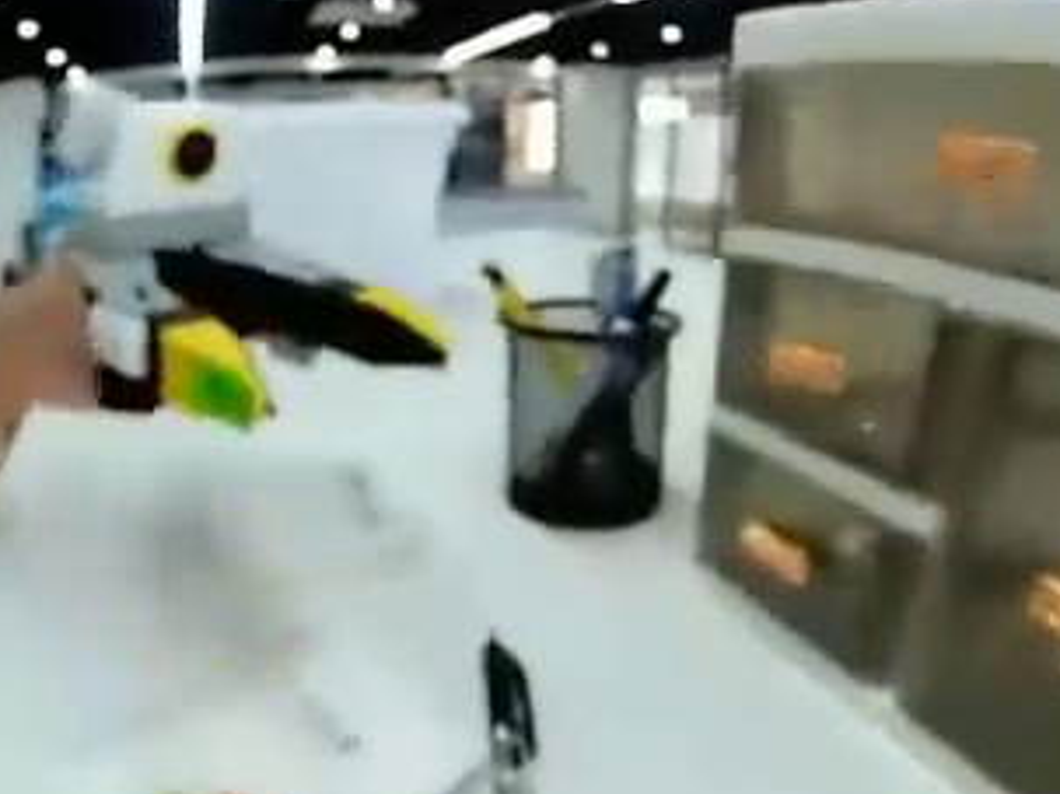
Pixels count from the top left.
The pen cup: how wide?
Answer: 75 mm
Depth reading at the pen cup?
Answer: 328 mm
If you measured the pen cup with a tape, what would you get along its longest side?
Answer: 114 mm
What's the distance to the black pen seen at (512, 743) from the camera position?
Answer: 206 mm
